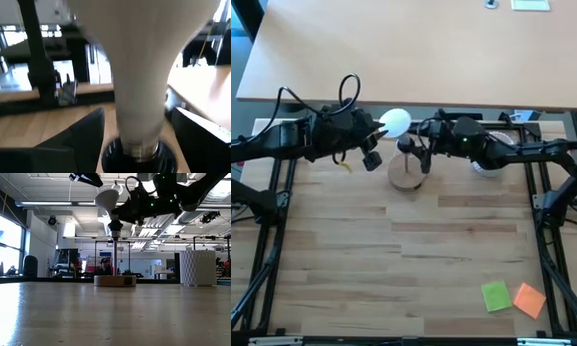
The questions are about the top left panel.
So is the lightbulb near (144, 57) further from the camera than 7 inches, would you say?
no
Which object, pixel (5, 24) or pixel (224, 47), has more distance to the camera?
pixel (5, 24)
Depth reading at pixel (6, 8) (inches)? A rough figure will do.
88
Estimate depth: pixel (27, 136). Answer in inches. A rough figure will do.
17
From where this photo was taken, how far away is pixel (38, 23) (inches)? A rough figure will do.
18
